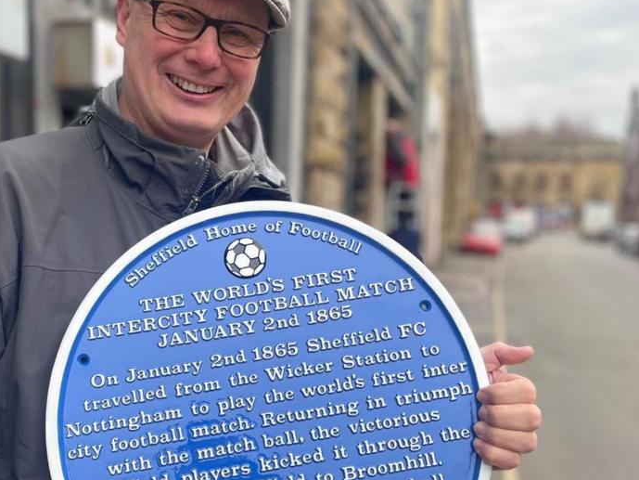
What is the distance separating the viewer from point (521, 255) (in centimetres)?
3691

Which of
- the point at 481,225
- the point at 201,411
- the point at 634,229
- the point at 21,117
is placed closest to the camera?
the point at 201,411

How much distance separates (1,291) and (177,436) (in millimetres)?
444

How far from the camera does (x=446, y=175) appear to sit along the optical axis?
29.3 m

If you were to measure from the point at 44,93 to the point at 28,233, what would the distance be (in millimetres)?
3358

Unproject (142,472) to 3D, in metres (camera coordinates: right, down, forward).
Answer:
(-0.34, 0.45, 1.41)

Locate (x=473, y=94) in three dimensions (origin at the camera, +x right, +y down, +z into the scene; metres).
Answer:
(9.31, -8.93, 46.73)

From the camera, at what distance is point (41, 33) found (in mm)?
4303

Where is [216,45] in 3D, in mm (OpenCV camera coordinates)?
(-223, -422, 1579)

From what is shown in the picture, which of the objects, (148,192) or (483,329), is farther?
(483,329)

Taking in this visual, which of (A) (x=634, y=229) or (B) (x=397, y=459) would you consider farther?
(A) (x=634, y=229)

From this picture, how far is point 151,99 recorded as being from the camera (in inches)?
61.9

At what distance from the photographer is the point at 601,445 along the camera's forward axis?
6364 millimetres

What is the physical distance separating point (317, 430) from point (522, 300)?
15605 mm

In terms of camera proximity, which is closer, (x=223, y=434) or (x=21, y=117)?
(x=223, y=434)

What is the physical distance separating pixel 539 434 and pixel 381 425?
537 cm

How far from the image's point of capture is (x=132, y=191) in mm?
1549

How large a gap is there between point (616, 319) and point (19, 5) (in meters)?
12.3

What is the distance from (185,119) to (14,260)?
47cm

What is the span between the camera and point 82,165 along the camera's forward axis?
151 cm

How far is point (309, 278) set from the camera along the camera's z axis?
1.58 meters

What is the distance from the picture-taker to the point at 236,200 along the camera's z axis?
1653 millimetres

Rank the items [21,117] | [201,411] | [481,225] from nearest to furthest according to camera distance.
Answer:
[201,411], [21,117], [481,225]
